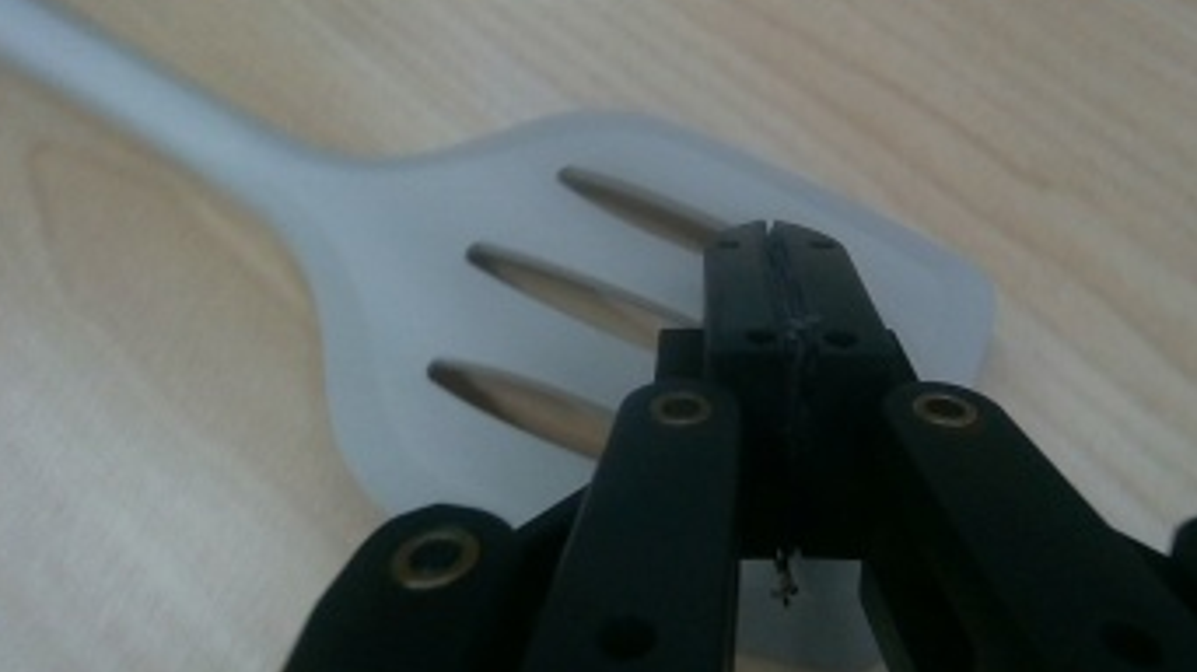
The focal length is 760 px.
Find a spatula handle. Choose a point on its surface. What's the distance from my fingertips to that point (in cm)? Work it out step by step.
Where the fingertips would meet: at (752, 299), depth ≈ 11.2 cm
Spatula handle: at (8, 22), depth ≈ 14.7 cm
Ahead = object depth - fingertip depth = 14.7 - 11.2 = 3.5 cm
Right of the fingertips ≈ -14.2 cm
Down from the fingertips ≈ -5.2 cm
Straight-line distance = √(ahead² + right² + down²) = √(3.5² + (-14.2)² + (-5.2)²) = 15.5 cm
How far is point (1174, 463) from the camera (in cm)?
13.7
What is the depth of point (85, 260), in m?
0.129
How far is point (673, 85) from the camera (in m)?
0.161
